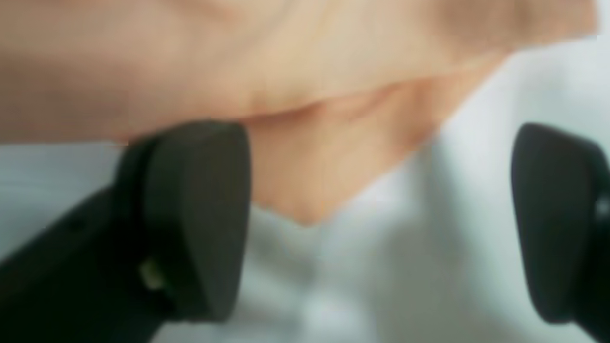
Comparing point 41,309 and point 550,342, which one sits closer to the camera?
point 41,309

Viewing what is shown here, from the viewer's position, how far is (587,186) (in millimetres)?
69

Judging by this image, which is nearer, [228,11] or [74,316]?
[74,316]

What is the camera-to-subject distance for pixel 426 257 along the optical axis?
5.77 inches

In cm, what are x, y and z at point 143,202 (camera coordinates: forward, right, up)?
(7.8, -2.4, -0.5)

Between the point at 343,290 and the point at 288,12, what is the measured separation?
0.088 m

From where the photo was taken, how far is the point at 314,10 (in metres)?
0.145

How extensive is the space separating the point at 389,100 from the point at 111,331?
3.98 inches

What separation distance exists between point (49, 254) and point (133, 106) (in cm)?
6.4

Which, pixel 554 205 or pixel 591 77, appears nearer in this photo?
pixel 554 205

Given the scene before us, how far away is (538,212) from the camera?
0.083 meters

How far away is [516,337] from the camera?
13.9 centimetres

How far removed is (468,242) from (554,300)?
0.219 ft

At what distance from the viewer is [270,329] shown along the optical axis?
0.158 m

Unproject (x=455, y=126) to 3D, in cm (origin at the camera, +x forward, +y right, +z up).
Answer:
(14.7, 4.9, 1.5)

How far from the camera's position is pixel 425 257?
147 mm

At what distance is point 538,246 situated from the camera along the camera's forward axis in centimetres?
8.4

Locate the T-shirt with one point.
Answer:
(214,34)
